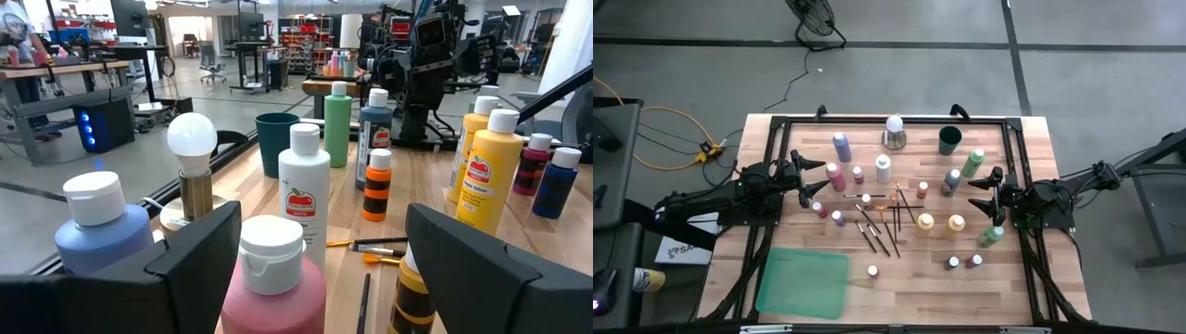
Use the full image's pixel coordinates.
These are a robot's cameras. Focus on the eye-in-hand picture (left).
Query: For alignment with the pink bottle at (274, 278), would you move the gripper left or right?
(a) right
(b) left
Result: b
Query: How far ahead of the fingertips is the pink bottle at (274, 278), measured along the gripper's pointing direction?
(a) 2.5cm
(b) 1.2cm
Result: b
